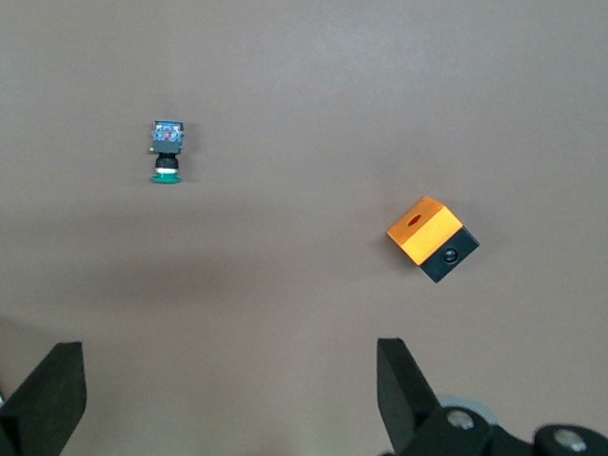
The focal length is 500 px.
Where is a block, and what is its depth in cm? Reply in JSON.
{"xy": [434, 238], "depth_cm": 58.8}
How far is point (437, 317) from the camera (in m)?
0.678
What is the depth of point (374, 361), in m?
0.686
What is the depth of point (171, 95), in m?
0.649
